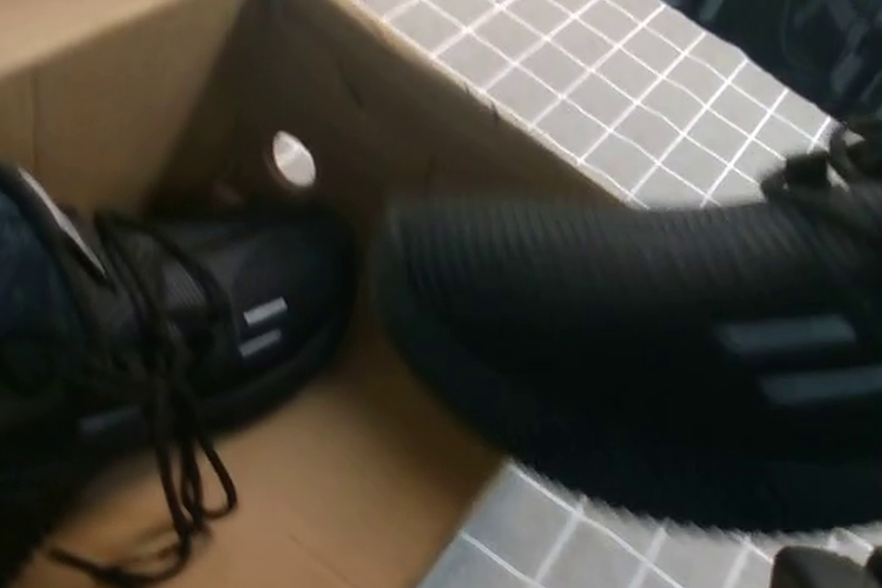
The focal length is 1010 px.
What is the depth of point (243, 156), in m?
0.50
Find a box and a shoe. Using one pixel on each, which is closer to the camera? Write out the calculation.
Box: pixel (136, 101), depth ~ 40.2 cm
Shoe: pixel (779, 364), depth ~ 20.4 cm
Depths: 20.4 < 40.2
Closer: shoe
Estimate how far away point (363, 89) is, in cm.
44.4
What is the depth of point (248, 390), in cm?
42.6
